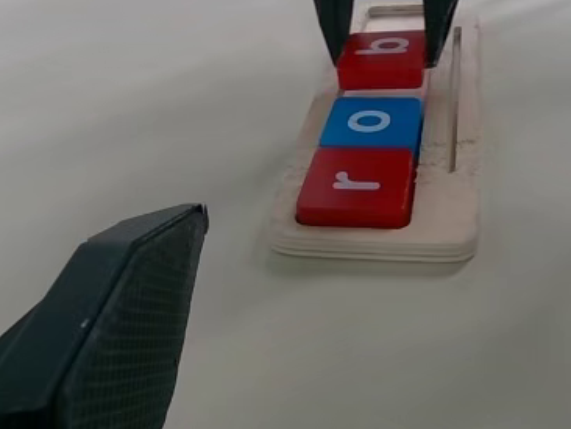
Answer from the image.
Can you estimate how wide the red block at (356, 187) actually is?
33 millimeters

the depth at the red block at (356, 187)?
183 millimeters

